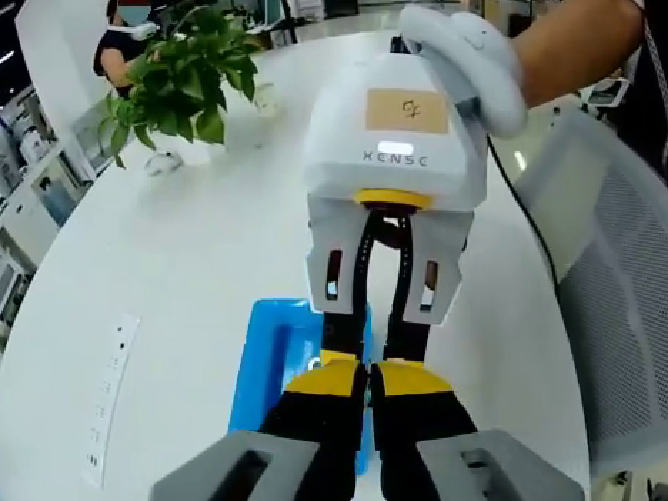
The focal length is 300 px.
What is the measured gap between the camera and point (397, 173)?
8.6cm

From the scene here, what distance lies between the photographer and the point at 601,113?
1229 millimetres

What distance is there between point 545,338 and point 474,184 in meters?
0.27

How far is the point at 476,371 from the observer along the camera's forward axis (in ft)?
0.86

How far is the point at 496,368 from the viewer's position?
257 millimetres

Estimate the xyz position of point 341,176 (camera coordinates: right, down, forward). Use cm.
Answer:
(0.2, -2.3, 9.3)

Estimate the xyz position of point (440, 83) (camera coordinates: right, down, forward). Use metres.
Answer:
(0.034, -0.055, 0.083)

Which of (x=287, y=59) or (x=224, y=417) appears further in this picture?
(x=287, y=59)

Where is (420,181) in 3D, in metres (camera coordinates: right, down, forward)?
(0.026, -0.021, 0.086)

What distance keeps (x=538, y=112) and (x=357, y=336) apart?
2607 millimetres

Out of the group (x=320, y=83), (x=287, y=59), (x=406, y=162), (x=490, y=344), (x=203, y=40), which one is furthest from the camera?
(x=287, y=59)

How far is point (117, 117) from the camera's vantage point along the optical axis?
443 millimetres

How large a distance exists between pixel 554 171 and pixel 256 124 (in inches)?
26.77

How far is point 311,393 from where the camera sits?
0.285 ft

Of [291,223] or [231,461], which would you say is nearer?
[231,461]

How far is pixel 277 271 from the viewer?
0.40 meters

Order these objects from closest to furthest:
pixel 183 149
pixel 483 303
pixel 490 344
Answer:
pixel 490 344, pixel 483 303, pixel 183 149

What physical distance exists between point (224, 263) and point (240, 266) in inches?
1.18

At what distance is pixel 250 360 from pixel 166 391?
0.15m

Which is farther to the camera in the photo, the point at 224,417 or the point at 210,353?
the point at 210,353

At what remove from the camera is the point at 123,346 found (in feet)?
1.19

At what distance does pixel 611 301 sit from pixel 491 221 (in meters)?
0.20

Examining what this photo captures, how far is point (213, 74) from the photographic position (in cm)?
46.8
